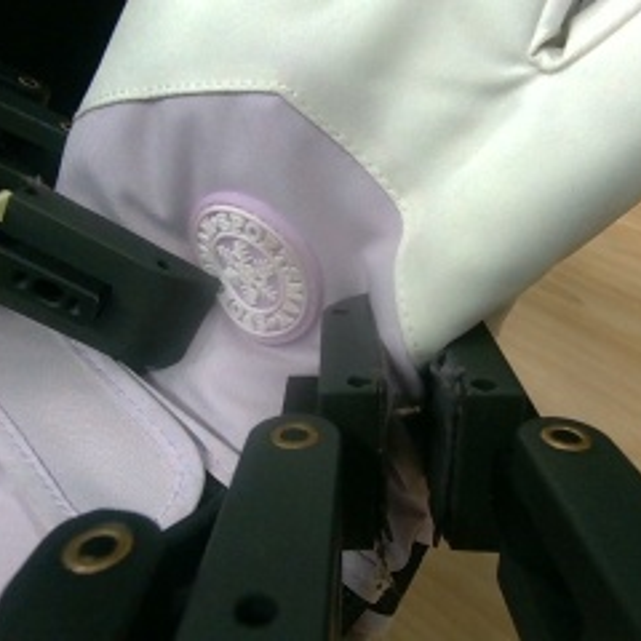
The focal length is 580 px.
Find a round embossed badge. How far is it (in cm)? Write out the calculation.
Location: (249, 249)
Edge pixels: (203, 201), (303, 326)
Size in the image = sqrt((303 - 203)^2 + (326 - 201)^2) = 160 px
Real size ≈ 2.8 cm
Depth = focal length * real size / size in the image = 580 * 2.8 / 160 = 10.2 cm
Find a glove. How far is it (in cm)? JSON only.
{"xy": [383, 150], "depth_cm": 8.9}
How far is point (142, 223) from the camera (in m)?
0.109
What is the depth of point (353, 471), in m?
0.078
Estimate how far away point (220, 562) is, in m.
0.051
